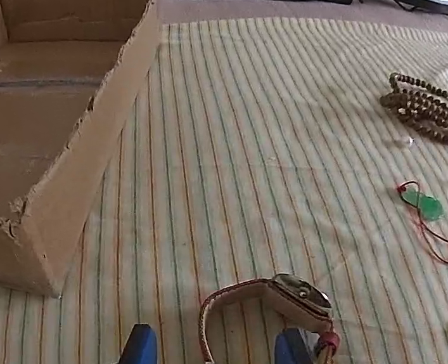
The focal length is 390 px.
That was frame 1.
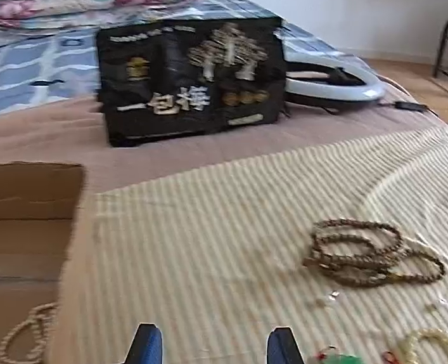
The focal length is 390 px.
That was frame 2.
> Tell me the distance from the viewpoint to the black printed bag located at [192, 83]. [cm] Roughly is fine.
47
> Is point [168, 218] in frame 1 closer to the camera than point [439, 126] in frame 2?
Yes.
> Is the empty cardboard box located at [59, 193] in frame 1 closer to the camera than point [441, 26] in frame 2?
Yes.
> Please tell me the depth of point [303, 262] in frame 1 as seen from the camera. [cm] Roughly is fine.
19
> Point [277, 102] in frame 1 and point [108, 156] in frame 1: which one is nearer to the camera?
point [108, 156] in frame 1
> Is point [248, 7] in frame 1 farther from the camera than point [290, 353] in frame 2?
Yes.
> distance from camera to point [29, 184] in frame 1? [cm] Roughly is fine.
21
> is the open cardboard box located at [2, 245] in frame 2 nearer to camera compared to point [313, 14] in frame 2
Yes.
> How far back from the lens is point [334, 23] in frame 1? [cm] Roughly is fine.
39
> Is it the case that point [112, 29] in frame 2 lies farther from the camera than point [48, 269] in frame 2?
Yes.
